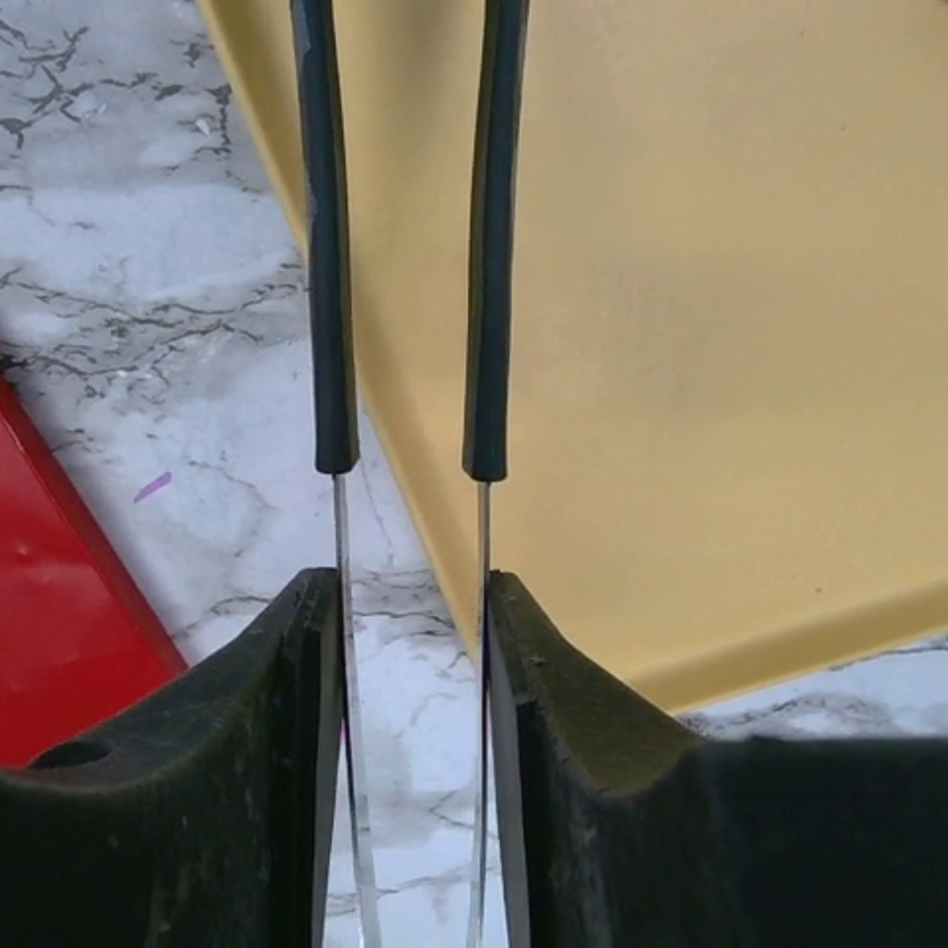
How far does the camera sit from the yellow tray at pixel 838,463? 8.5 inches
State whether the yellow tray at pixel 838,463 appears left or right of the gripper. Right
